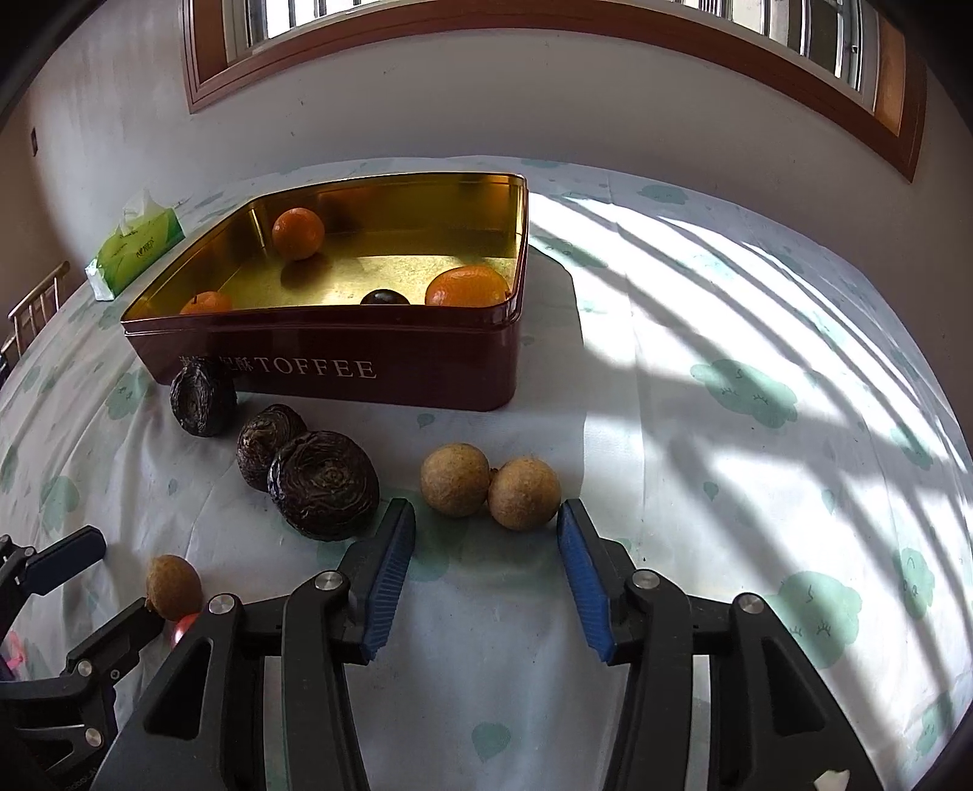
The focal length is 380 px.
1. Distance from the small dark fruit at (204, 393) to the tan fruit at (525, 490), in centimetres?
14.1
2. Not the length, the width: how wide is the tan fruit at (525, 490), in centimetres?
2.3
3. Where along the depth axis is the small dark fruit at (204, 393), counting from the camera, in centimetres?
13.2
